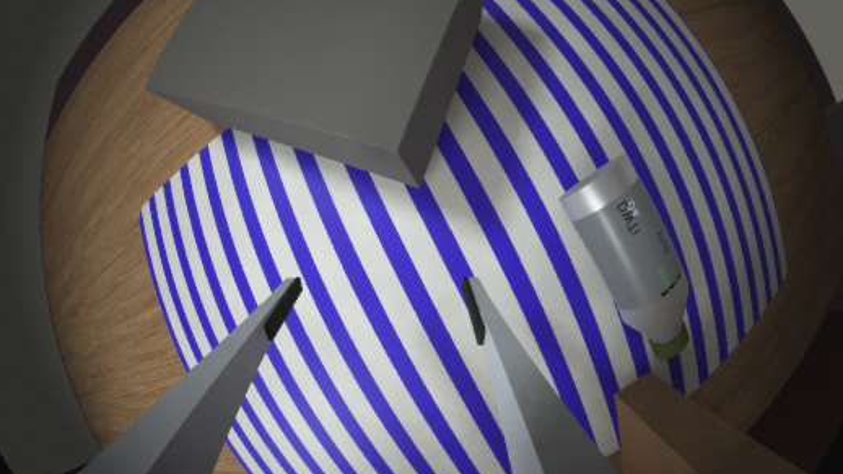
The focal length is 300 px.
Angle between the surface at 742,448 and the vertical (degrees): 0
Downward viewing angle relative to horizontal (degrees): 84
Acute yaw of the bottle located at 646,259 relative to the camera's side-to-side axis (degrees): 58
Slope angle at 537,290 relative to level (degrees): 0
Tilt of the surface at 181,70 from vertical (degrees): 90
